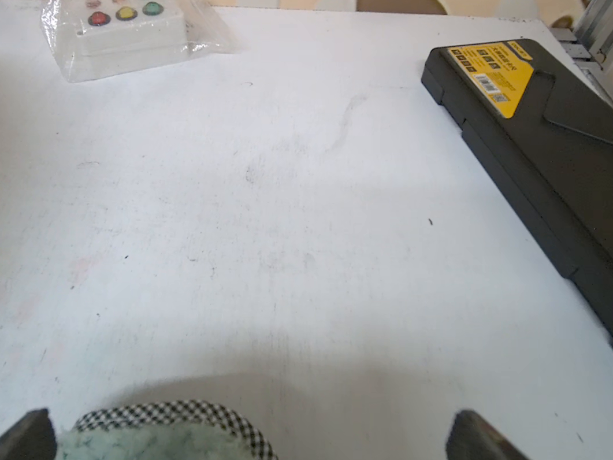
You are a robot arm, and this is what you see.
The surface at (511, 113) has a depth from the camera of twenty-six centimetres.
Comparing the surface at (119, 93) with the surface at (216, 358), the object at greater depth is the surface at (119, 93).
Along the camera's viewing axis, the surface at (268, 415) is sixteen centimetres out.
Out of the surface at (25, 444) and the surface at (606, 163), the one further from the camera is the surface at (606, 163).
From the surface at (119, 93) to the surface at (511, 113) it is twenty-seven centimetres.
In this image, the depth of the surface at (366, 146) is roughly twenty-seven centimetres.
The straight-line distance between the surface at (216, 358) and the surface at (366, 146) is sixteen centimetres.
